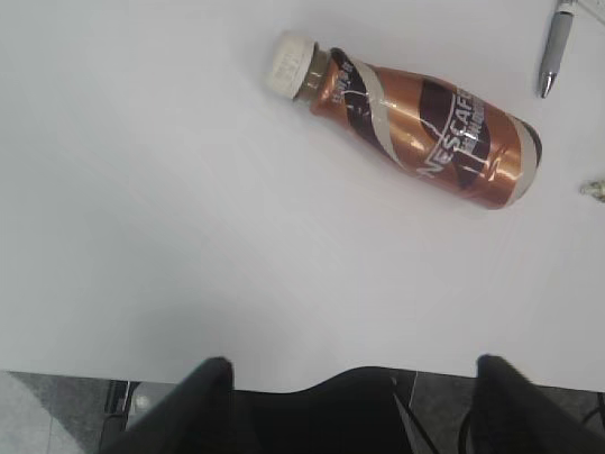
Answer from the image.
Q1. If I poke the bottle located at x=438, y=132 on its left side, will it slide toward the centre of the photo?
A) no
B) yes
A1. A

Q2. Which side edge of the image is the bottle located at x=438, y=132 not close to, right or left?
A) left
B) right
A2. A

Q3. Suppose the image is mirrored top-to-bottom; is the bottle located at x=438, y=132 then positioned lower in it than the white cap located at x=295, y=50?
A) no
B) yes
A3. A

